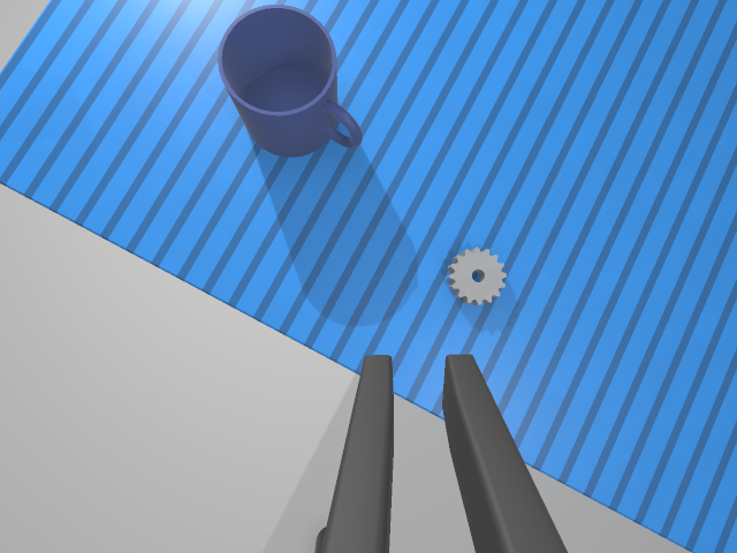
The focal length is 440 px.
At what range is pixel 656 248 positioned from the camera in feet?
1.414

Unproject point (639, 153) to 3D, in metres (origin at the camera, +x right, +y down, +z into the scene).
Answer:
(0.273, -0.123, 0.440)

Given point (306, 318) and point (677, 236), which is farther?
point (677, 236)

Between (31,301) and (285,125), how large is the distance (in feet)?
4.169

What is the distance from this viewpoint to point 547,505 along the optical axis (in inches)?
49.75

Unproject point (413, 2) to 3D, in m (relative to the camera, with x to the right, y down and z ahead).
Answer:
(0.046, -0.276, 0.443)

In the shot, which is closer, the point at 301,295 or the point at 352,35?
the point at 301,295

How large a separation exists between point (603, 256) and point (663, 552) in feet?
4.367

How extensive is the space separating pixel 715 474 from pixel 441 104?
438 mm

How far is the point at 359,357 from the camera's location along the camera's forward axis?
0.404m

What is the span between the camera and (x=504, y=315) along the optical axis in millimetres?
416

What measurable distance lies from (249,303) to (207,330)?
0.935m

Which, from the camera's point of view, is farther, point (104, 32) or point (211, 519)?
point (211, 519)

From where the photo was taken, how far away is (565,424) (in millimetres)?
408

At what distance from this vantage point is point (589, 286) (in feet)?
1.388

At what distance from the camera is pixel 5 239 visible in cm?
125.3

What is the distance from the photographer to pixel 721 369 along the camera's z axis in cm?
42.2

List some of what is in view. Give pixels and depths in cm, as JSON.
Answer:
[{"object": "mug", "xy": [283, 78], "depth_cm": 42.3}, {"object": "gear", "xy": [485, 272], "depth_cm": 40.4}]
